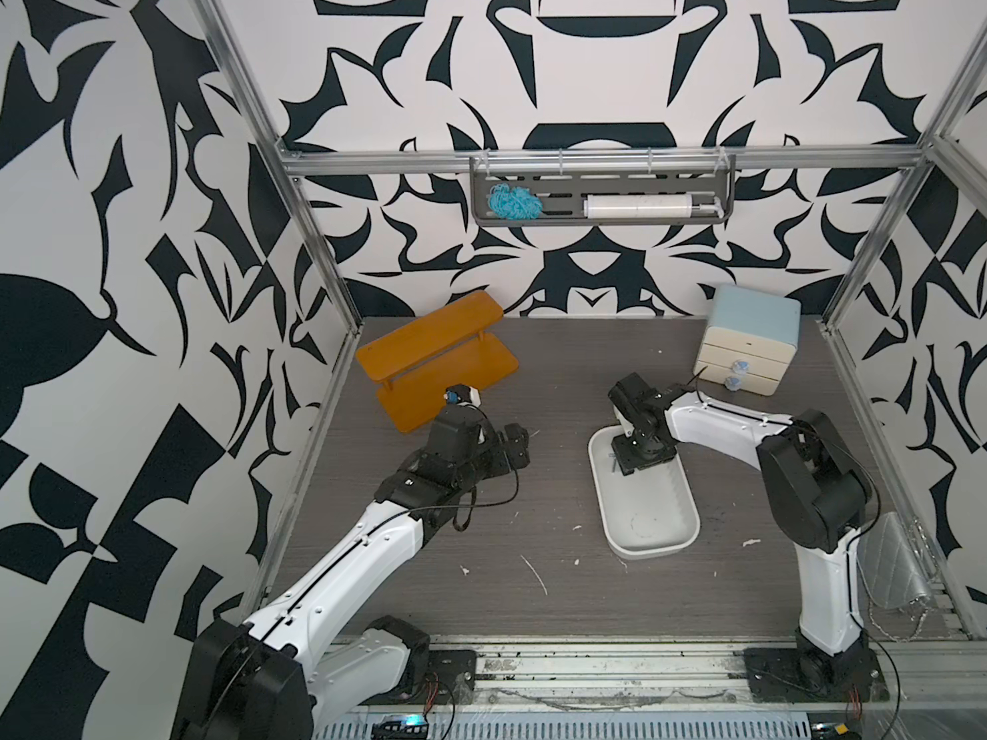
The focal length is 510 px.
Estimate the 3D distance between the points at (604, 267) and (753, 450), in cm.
69.4
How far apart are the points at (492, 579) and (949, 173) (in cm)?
102.8
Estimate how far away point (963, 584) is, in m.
0.867
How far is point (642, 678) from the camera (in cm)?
75.5
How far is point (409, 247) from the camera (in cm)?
110.8
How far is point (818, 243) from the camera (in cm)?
110.8
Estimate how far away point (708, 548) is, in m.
0.875
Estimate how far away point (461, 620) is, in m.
0.809
